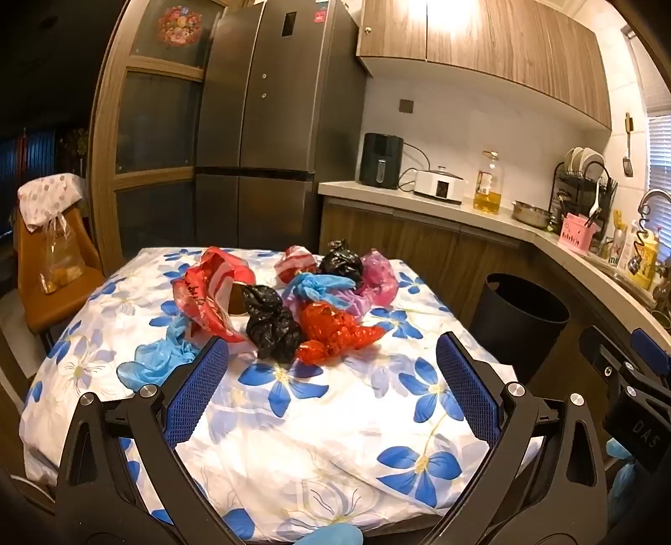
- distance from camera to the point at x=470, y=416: 3 inches
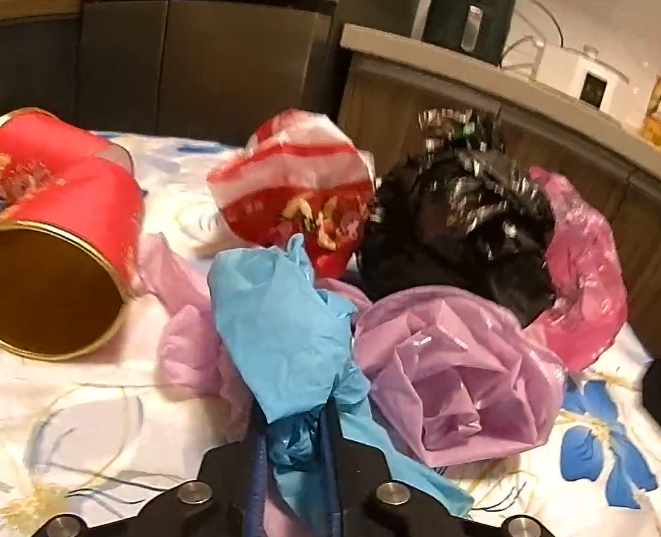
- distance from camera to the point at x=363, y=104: 34 inches
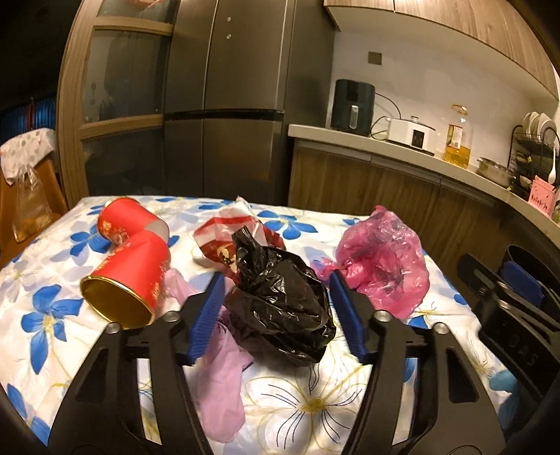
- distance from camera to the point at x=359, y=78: 41 inches
